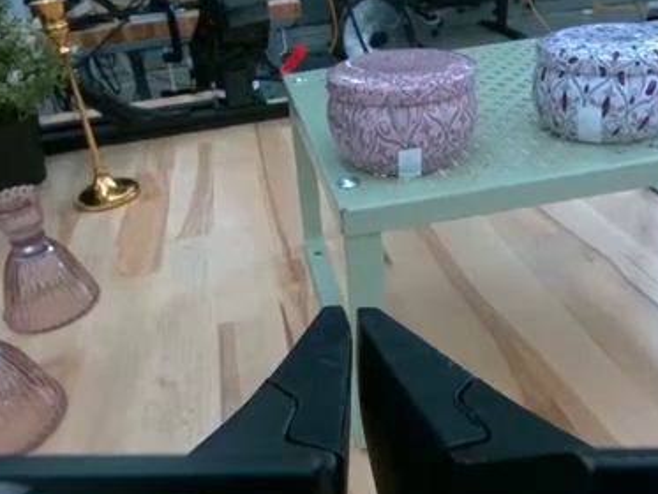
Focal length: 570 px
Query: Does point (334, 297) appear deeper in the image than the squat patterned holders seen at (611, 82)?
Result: Yep
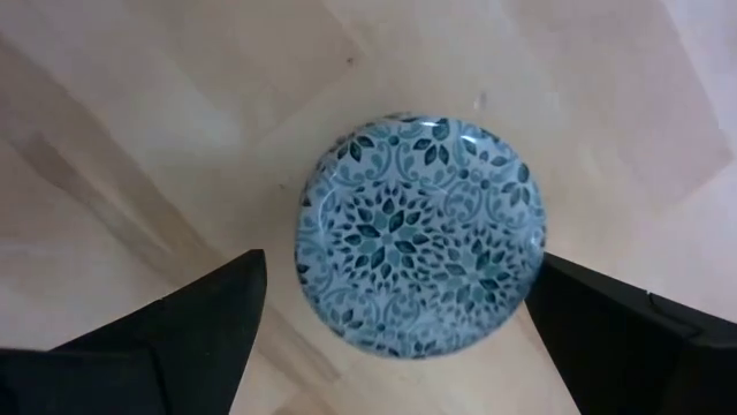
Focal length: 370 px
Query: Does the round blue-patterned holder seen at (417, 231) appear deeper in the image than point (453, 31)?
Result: Nope
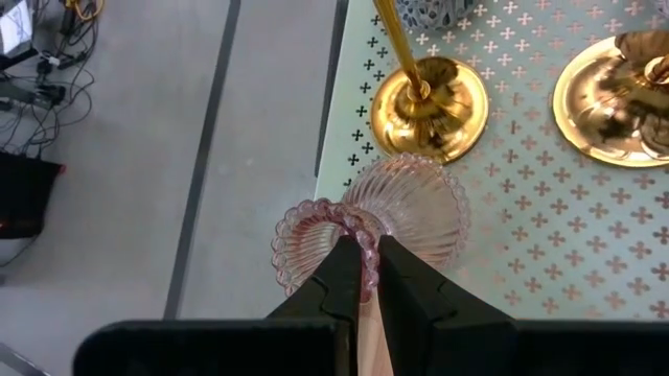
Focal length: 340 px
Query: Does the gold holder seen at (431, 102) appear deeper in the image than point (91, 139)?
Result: Nope
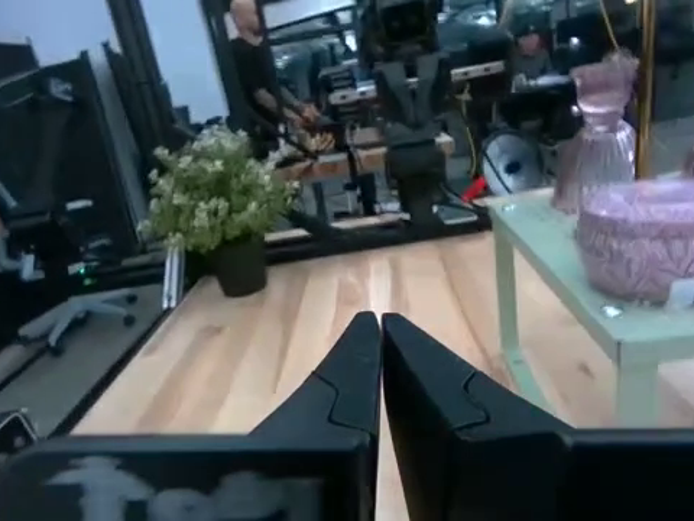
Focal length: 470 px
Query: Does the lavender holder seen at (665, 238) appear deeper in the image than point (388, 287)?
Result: Nope
